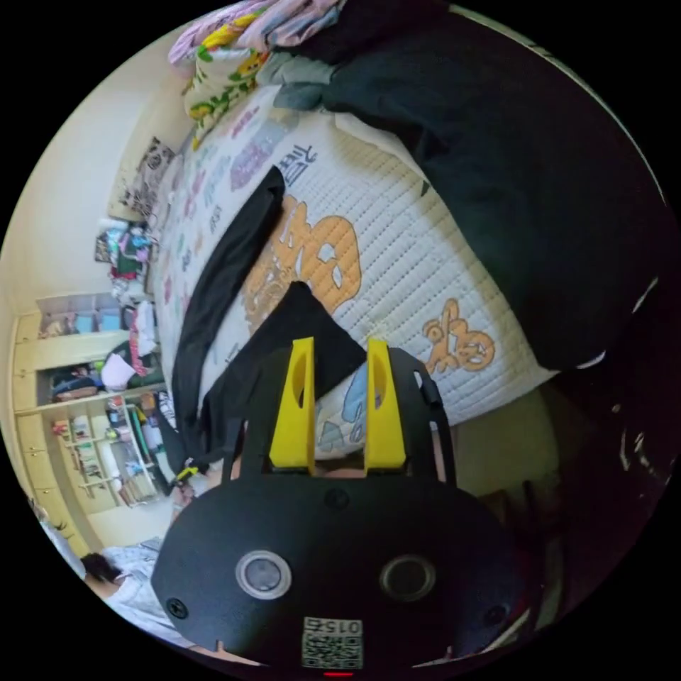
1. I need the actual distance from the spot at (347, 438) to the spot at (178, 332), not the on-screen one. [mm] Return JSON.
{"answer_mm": 650}
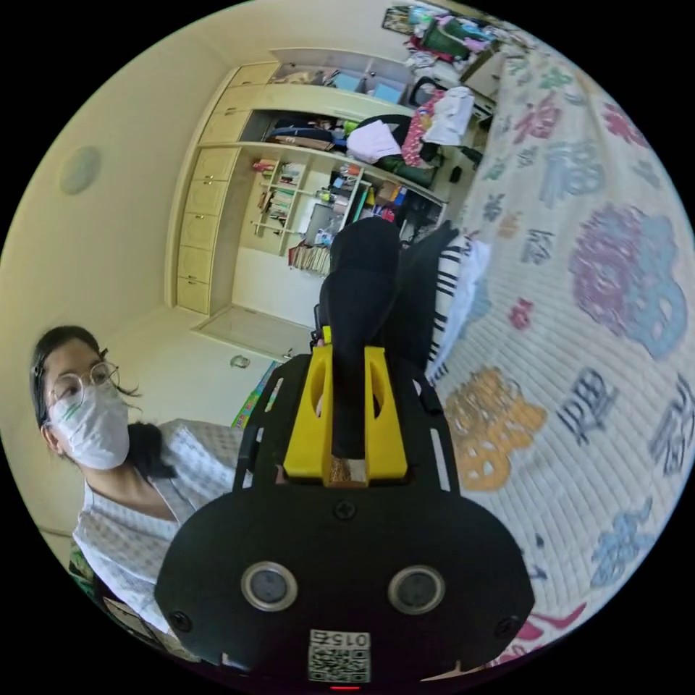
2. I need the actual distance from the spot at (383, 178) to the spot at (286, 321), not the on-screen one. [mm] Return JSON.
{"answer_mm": 2217}
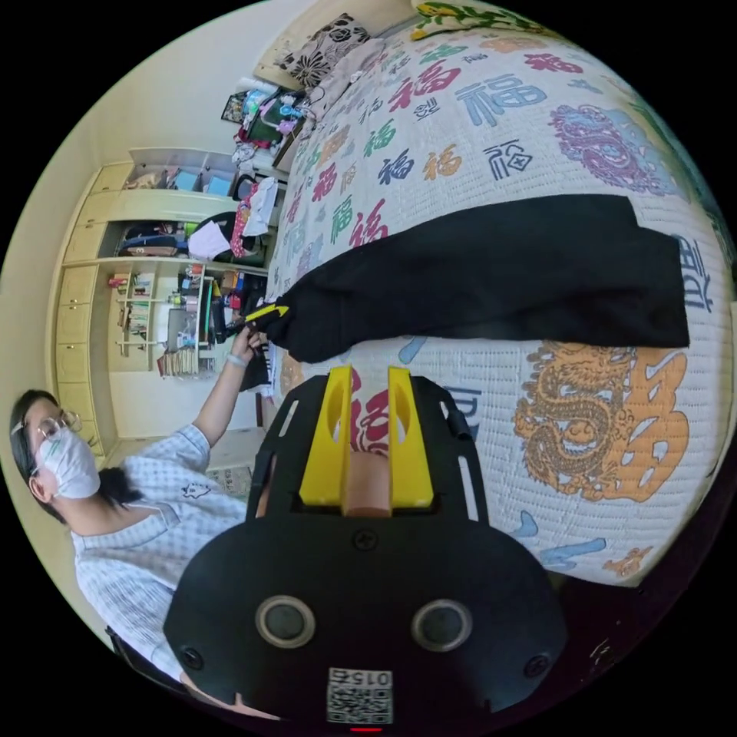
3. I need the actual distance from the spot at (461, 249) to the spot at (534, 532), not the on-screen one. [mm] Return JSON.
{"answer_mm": 313}
